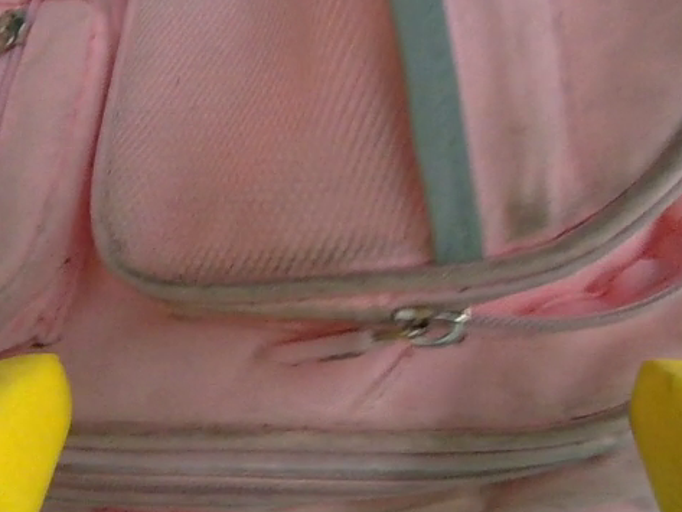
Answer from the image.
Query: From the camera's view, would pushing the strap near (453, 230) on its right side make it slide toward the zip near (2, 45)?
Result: yes
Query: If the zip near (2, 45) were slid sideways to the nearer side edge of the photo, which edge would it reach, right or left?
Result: left
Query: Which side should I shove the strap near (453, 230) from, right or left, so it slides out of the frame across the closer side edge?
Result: left
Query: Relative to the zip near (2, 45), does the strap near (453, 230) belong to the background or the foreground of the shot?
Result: the foreground
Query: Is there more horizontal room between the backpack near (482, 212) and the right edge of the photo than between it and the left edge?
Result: no
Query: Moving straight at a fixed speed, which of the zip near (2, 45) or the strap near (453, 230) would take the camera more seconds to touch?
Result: the zip
